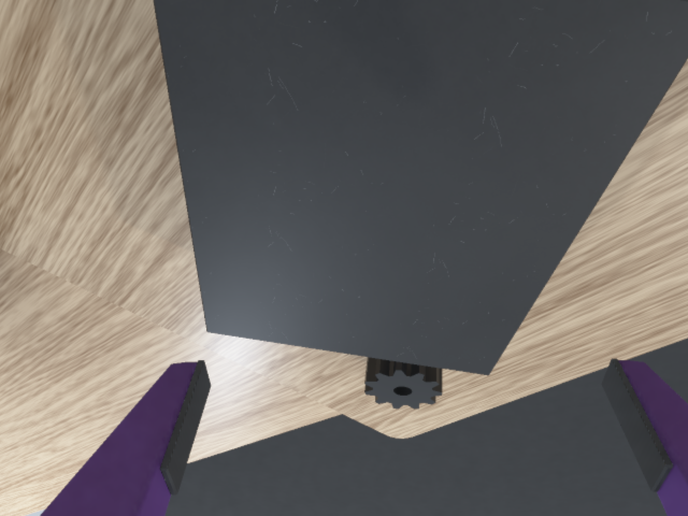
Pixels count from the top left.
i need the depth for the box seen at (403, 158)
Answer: 0.150 m.
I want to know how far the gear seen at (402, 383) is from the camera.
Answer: 0.275 m.
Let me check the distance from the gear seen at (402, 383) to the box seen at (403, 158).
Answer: 0.158 m.
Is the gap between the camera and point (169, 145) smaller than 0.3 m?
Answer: Yep.
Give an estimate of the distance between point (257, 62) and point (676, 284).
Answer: 0.206 m.
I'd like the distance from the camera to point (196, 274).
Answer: 0.264 m.
